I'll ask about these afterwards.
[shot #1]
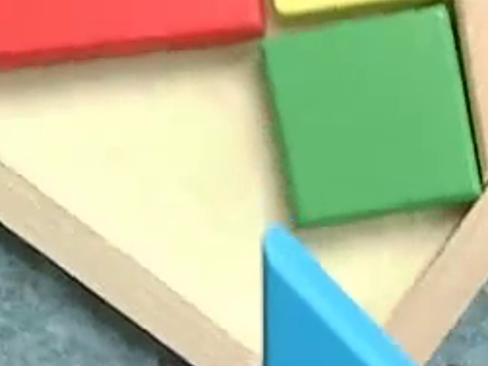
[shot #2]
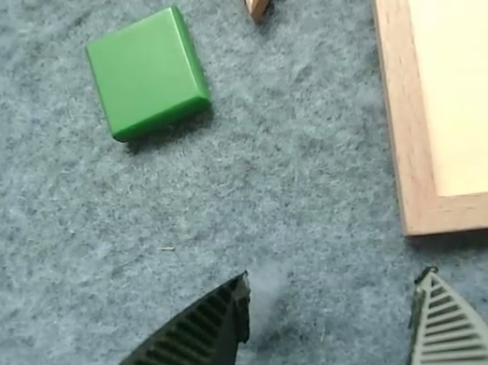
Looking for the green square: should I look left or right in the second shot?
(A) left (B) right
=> (A)
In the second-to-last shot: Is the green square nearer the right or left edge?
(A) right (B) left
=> (A)
